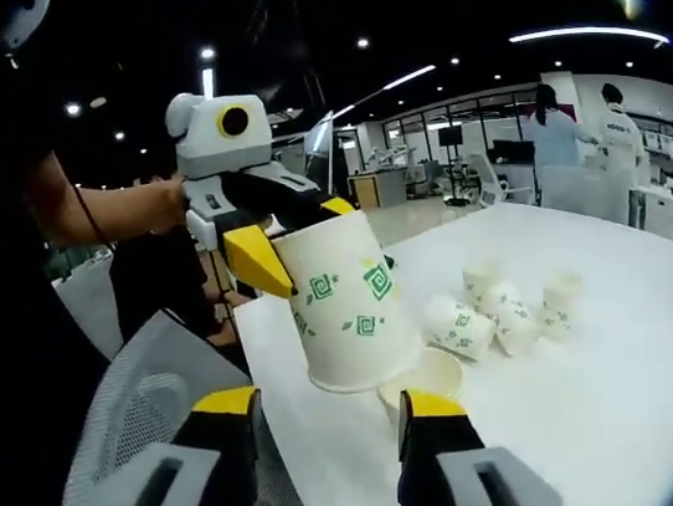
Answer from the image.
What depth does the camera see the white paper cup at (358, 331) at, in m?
Somewhere near 0.129 m.

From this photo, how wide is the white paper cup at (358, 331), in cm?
My estimate is 5.7 cm.

